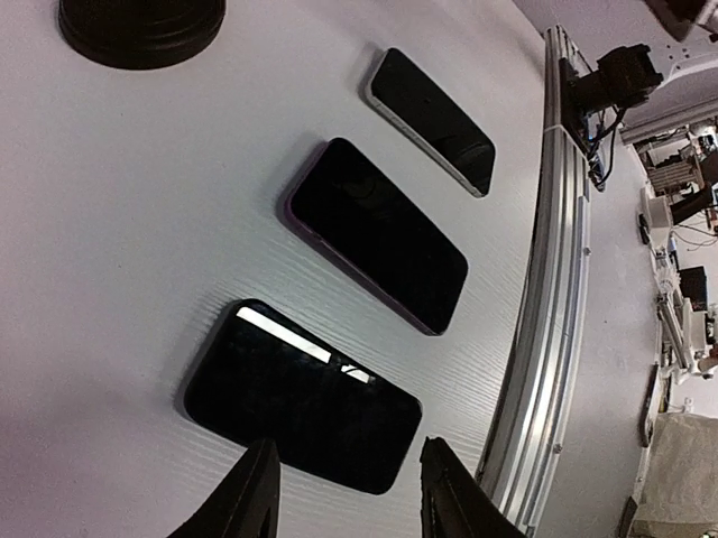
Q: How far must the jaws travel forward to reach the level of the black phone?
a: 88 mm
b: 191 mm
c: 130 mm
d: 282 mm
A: a
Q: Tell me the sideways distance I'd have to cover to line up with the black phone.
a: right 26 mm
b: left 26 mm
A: b
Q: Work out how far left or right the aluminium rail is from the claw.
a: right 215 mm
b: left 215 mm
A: a
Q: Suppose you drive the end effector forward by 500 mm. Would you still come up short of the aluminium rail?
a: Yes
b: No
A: b
